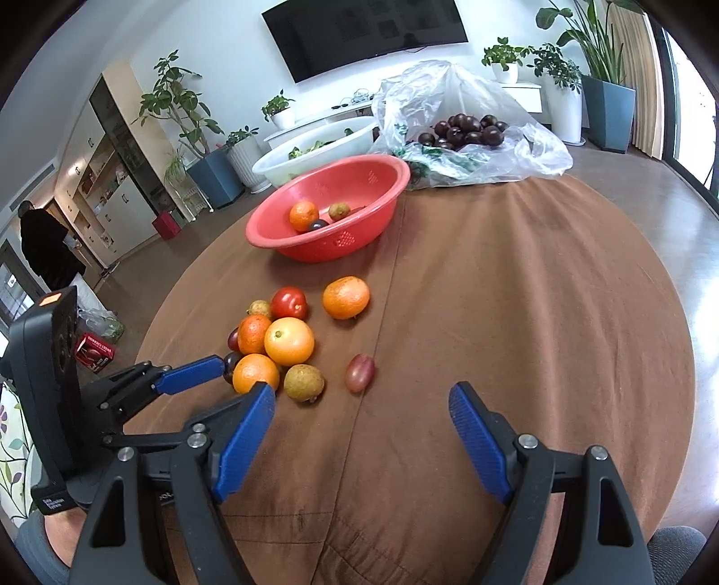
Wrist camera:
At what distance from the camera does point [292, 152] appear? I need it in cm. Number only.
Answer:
48.4
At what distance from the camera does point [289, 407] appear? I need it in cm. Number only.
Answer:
19.0
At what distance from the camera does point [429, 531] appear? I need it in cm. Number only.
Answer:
11.0
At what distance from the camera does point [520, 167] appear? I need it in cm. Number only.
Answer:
21.0
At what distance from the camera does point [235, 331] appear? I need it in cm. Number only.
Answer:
24.3
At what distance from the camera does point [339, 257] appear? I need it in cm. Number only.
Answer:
27.5
